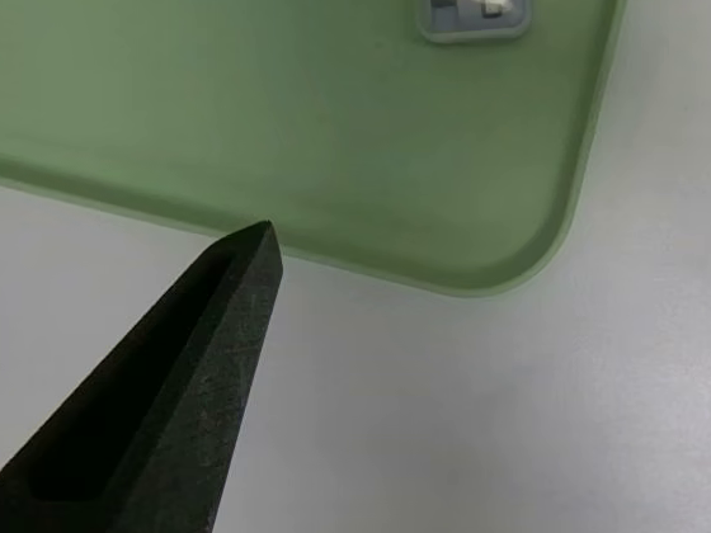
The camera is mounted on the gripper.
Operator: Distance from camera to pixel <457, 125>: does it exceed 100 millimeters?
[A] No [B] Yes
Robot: B
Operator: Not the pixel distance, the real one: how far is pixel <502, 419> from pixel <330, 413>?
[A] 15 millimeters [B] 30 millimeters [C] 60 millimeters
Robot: C
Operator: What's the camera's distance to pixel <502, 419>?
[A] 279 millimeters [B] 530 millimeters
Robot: A
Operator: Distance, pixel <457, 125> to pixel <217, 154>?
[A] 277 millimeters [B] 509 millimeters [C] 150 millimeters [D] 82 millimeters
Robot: D
